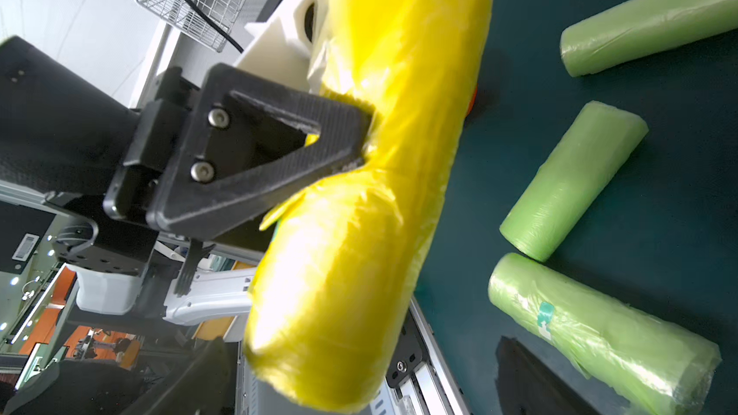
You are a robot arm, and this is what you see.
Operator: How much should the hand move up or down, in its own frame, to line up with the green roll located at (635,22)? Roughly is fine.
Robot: 10 centimetres up
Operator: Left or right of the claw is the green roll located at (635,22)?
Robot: right
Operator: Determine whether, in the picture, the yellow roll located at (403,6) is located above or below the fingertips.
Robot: above
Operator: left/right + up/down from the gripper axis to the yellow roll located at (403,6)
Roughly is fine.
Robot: 1 centimetre to the right / 9 centimetres up
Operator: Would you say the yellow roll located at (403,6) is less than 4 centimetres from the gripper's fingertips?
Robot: no
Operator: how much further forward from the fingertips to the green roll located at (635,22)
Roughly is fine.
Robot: 25 centimetres
